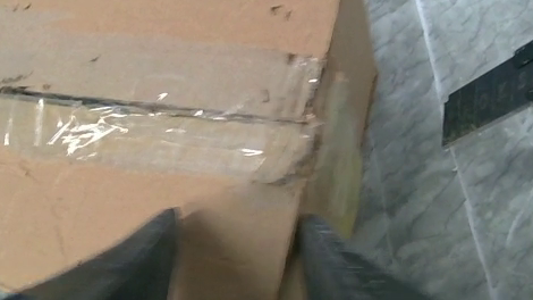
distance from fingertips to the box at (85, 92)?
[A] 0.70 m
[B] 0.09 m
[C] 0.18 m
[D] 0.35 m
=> B
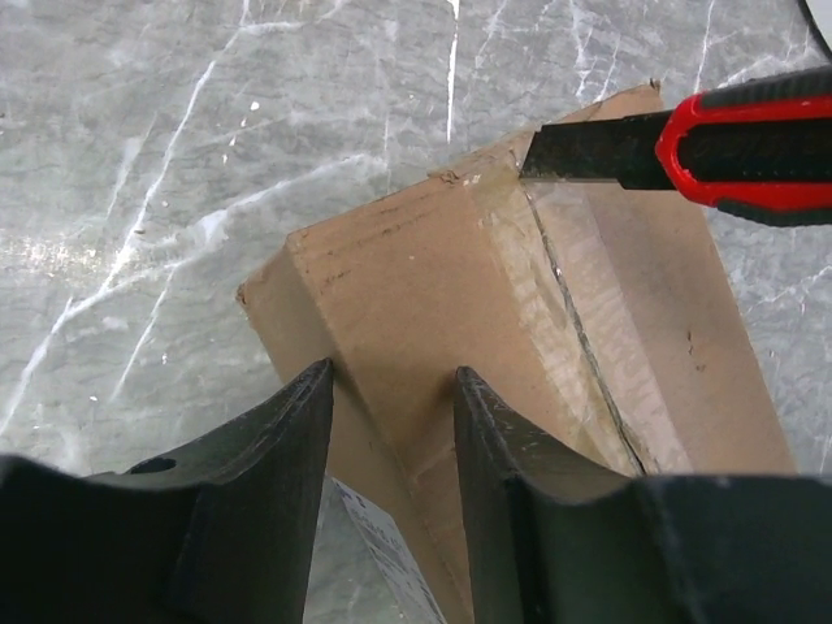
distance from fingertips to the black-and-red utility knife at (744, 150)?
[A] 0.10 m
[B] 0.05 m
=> A
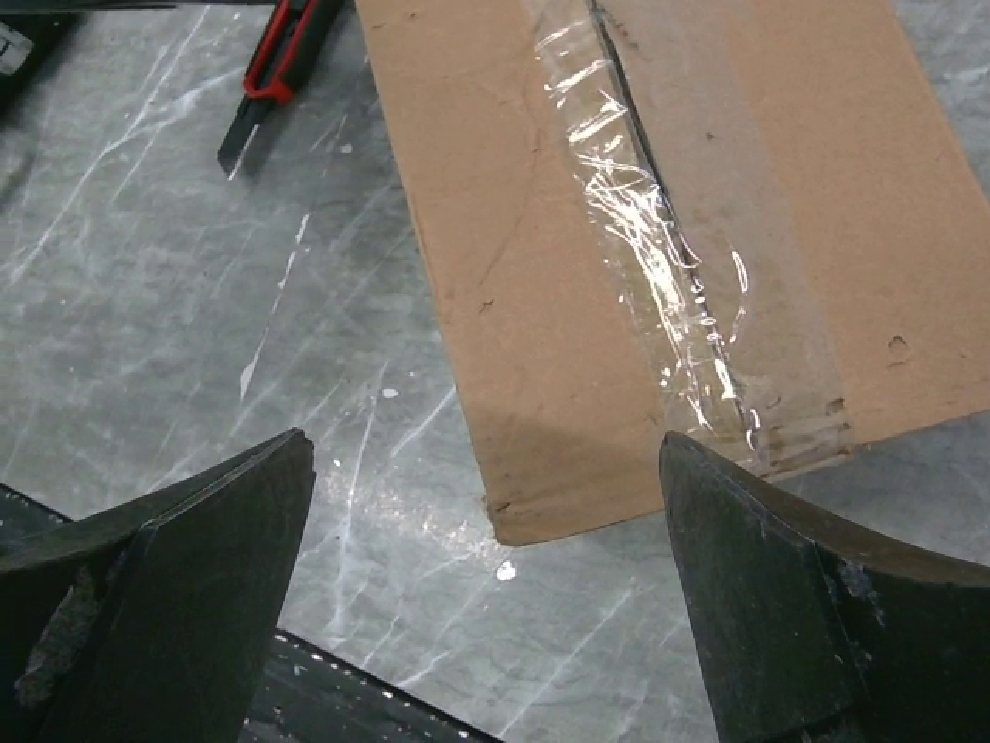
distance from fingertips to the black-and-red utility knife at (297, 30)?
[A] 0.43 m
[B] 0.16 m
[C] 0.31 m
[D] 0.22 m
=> C
